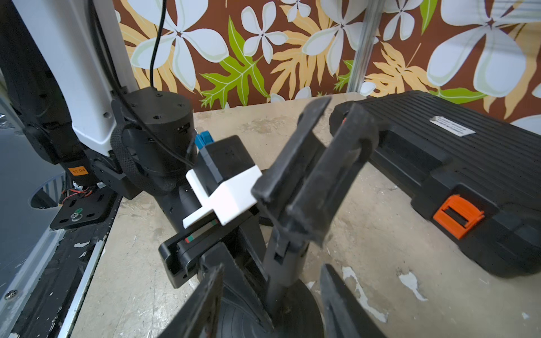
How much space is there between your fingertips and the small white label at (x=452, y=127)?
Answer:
Around 44.4 centimetres to the small white label at (x=452, y=127).
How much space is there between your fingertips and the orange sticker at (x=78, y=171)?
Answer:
Around 38.3 centimetres to the orange sticker at (x=78, y=171).
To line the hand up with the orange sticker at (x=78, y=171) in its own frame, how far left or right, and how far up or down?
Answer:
The in-plane displacement from the gripper axis to the orange sticker at (x=78, y=171) amounts to 31.5 centimetres left and 5.3 centimetres down.
